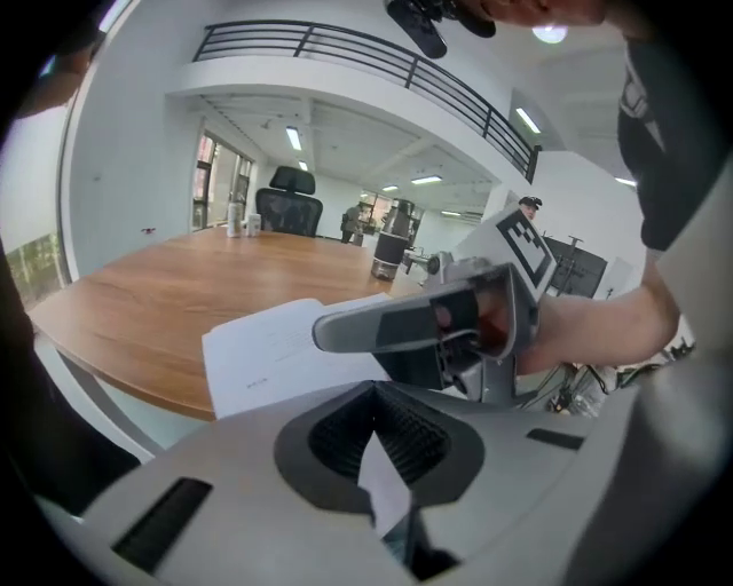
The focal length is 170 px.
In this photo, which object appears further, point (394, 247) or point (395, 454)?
point (394, 247)

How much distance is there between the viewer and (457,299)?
9.9 centimetres

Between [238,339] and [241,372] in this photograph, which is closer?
[241,372]

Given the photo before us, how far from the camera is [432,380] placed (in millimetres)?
139

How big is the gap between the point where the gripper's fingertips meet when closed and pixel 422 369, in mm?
43

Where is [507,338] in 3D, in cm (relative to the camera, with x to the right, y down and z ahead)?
(8.4, 2.7, 8.9)

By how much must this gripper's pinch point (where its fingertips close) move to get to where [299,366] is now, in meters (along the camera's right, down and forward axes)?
(-0.090, 0.030, 0.072)

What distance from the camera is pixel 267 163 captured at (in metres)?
4.337

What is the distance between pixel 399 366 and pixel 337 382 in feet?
0.274

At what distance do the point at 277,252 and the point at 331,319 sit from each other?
570 mm

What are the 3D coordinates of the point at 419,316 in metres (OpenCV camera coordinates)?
(0.028, 0.013, 0.096)

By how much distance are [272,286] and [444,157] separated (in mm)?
3908

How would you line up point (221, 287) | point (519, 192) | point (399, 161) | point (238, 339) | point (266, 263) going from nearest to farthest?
point (238, 339) → point (221, 287) → point (266, 263) → point (519, 192) → point (399, 161)

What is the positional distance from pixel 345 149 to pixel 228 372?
483.1 centimetres

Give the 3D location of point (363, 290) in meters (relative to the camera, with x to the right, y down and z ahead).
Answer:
(-0.018, -0.011, 0.431)

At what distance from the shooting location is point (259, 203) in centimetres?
100.2

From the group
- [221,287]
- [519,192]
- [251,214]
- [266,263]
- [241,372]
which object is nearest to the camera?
[241,372]

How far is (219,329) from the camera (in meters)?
0.190

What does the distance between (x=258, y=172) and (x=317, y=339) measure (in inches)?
272.69

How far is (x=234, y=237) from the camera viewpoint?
0.615 meters

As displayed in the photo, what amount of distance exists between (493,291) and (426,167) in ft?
14.916

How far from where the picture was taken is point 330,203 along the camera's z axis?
5.061 meters

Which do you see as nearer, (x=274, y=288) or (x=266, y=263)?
(x=274, y=288)

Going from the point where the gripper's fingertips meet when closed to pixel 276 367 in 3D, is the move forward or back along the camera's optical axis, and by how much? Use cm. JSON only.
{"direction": "forward", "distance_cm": 6.1}

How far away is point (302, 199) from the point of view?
3.946 ft

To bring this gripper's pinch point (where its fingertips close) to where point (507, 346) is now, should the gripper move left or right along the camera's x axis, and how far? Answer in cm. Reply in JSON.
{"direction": "right", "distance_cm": 7.5}

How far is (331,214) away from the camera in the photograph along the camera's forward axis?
5.211 meters
